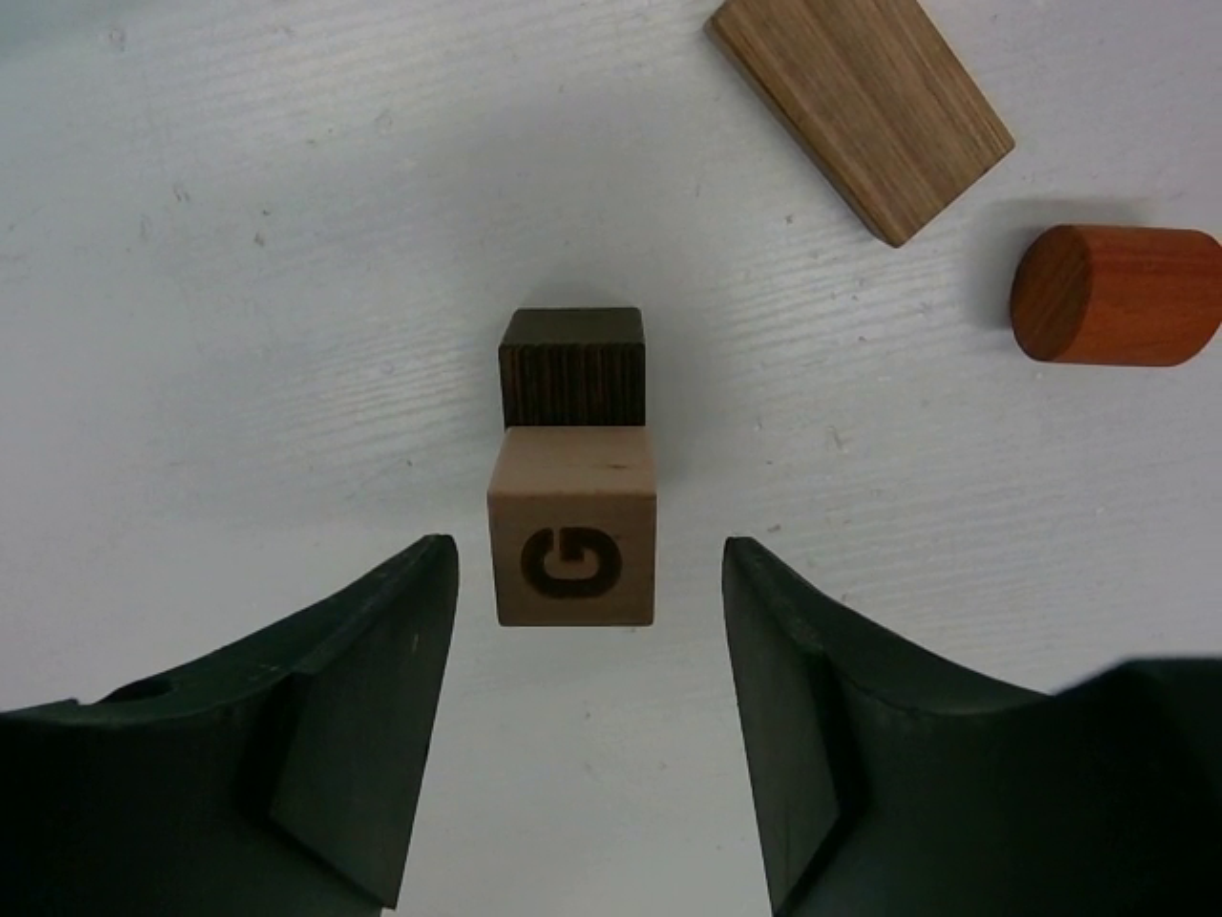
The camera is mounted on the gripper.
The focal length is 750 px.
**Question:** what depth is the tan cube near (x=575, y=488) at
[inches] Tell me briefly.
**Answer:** The tan cube near (x=575, y=488) appears at a camera distance of 5.1 in.

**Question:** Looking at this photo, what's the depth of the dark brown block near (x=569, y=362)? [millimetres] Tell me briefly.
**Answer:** From the viewpoint of this photo, the dark brown block near (x=569, y=362) is 150 mm away.

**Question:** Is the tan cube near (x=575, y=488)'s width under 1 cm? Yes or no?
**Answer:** No

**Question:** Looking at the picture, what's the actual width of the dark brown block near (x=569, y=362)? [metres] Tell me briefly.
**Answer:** Width-wise, the dark brown block near (x=569, y=362) comes in at 0.029 m.

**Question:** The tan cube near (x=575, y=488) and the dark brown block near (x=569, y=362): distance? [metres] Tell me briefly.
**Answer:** Straight-line distance, the tan cube near (x=575, y=488) to the dark brown block near (x=569, y=362): 0.032 m.

